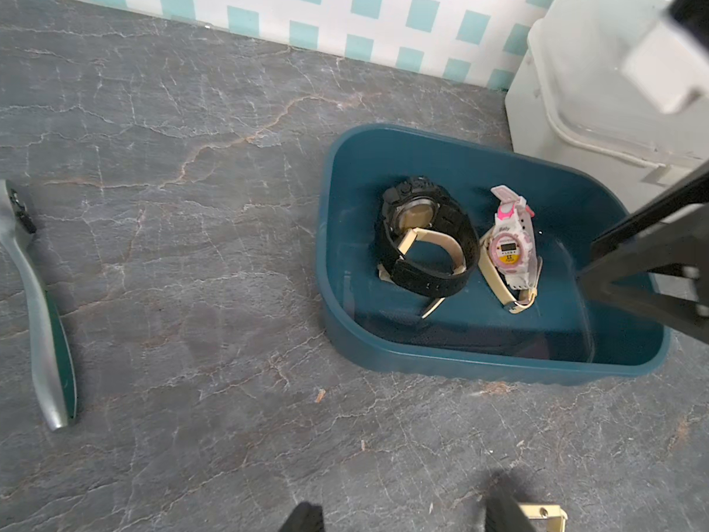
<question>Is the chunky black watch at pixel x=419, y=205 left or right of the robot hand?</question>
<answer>right</answer>
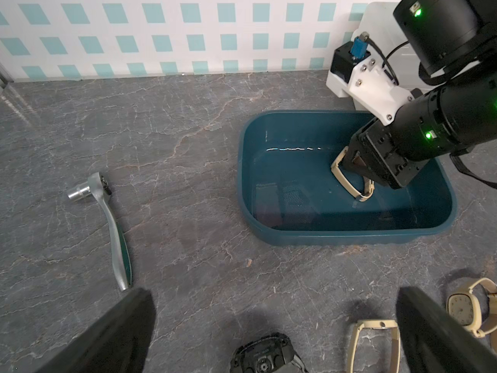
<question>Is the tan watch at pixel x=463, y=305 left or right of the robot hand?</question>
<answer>right</answer>
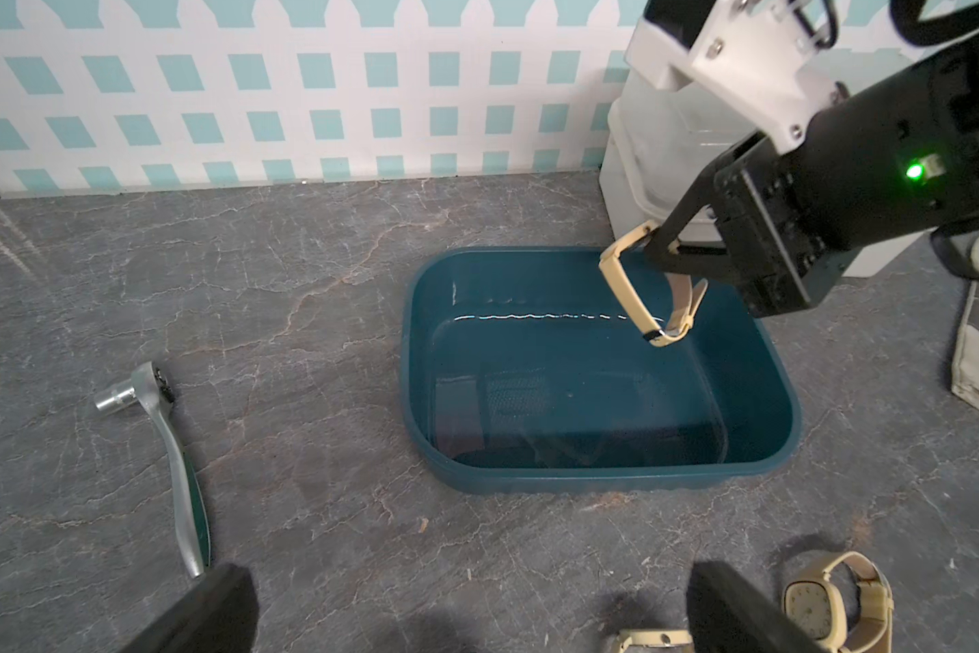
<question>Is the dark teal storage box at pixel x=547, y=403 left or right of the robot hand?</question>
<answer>right</answer>
